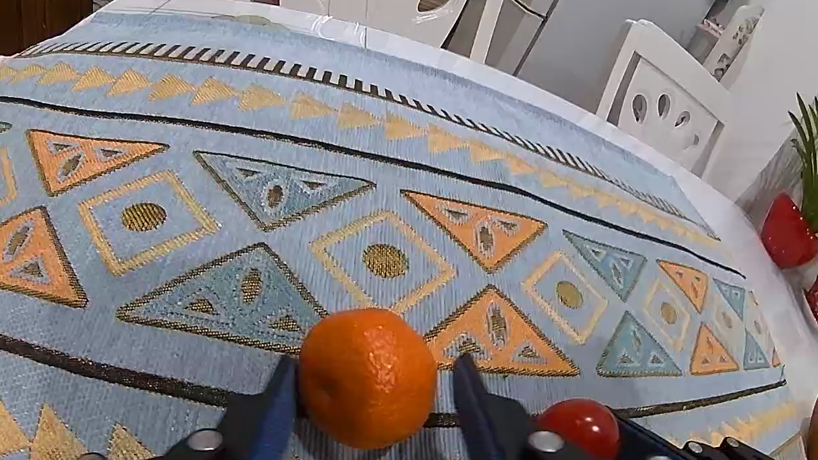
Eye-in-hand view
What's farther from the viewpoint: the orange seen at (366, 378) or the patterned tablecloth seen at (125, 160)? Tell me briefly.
Farther: the patterned tablecloth
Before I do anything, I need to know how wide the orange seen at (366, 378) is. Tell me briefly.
It measures about 3.8 centimeters.
